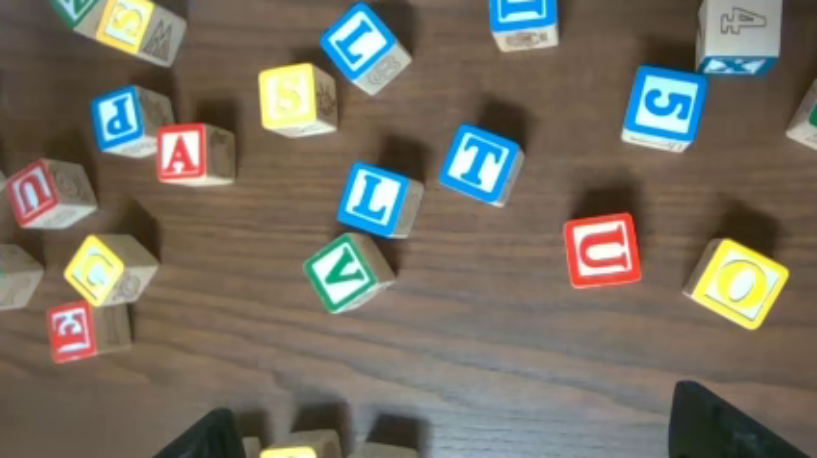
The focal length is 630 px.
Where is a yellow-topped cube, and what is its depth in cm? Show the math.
Position in the image: (295, 85)
Opposite edges: (261, 101), (336, 101)
Size in the image = 336 − 261 = 75 px
True size ≈ 3.8 cm
Depth = focal length × true size / size in the image = 630 × 3.8 / 75 = 31.9 cm
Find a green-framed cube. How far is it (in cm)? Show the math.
Position in the image: (351, 272)
Opposite edges: (317, 292), (378, 251)
Size in the image = √((378 − 317)² + (292 − 251)²) = 73 px
True size ≈ 3.6 cm
Depth = focal length × true size / size in the image = 630 × 3.6 / 73 = 31.1 cm
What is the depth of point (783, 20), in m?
0.291
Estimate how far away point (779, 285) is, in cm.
25.8
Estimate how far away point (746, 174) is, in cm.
29.2
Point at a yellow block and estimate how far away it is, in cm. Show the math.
Position in the image: (740, 281)
Opposite edges: (723, 316), (756, 253)
Size in the image = √((756 − 723)² + (316 − 253)²) = 71 px
True size ≈ 3.0 cm
Depth = focal length × true size / size in the image = 630 × 3.0 / 71 = 26.6 cm
